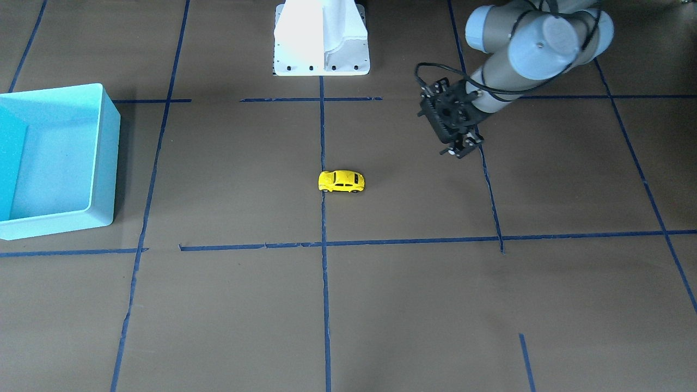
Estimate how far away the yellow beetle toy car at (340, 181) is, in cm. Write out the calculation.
Opposite edges: (317, 181), (364, 181)
Actual size ≈ 10.9 cm
Apparent size = 364 - 317 = 47 px
Focal length ≈ 380 px
Depth = focal length × actual size / apparent size = 380 × 10.9 / 47 = 88.1 cm
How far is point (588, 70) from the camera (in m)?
1.078
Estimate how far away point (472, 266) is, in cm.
82.7
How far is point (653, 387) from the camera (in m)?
0.746
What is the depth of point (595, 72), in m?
1.075
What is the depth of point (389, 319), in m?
0.776
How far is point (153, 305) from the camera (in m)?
0.764
